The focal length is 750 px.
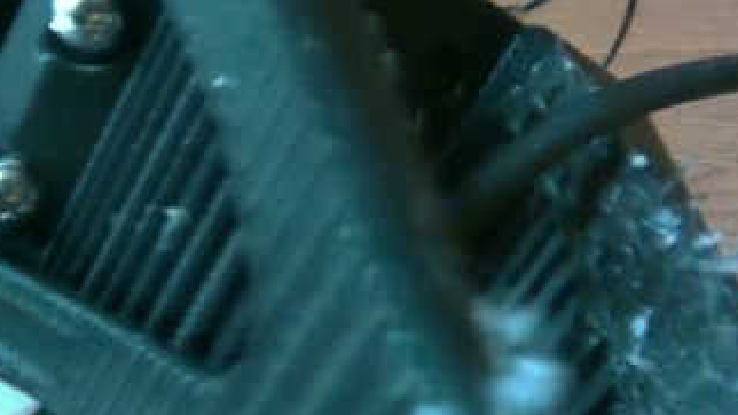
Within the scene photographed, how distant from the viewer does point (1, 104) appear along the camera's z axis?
0.255ft

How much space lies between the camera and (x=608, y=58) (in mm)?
675

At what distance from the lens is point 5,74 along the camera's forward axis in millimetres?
78

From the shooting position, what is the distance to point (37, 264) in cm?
7.7

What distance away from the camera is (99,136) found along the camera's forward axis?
0.077 meters

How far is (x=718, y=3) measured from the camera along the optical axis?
61.2 centimetres

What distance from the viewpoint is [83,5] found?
0.072 m

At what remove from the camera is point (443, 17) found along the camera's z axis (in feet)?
0.335
